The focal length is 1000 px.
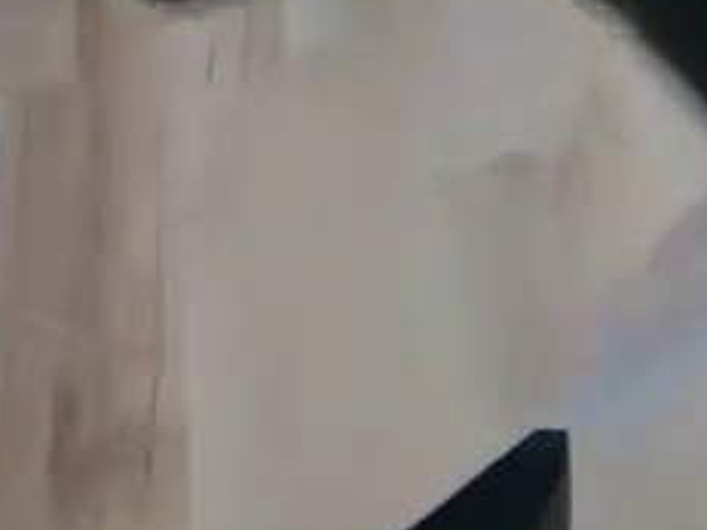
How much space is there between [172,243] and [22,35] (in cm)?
13.5

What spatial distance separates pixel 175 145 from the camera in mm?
416

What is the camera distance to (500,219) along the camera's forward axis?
1.222 ft

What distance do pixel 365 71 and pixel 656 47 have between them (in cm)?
29.3

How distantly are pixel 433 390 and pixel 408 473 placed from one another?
0.030 metres

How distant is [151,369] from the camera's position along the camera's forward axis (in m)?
0.361

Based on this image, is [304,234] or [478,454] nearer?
[478,454]

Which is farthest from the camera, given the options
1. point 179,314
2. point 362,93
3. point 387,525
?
point 362,93

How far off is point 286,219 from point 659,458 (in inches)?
6.50

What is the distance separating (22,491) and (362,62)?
0.206m

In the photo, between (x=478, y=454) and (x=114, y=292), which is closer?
(x=478, y=454)

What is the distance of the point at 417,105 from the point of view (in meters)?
0.410

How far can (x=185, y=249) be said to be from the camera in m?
0.387

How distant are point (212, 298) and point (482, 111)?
0.128 metres

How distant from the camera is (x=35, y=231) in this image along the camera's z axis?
402 mm

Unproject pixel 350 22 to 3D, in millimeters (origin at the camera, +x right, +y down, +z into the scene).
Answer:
(1, -103, 441)

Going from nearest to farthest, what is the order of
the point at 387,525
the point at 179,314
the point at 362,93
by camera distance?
the point at 387,525
the point at 179,314
the point at 362,93

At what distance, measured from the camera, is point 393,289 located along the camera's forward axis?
0.363 meters

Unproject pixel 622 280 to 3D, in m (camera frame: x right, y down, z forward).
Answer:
(0.097, 0.005, 0.348)

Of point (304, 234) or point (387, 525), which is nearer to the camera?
point (387, 525)

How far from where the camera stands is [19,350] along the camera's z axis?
373 mm

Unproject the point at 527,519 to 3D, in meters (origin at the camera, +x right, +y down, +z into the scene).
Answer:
(0.014, 0.021, 0.079)

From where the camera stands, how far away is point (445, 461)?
32.2 centimetres
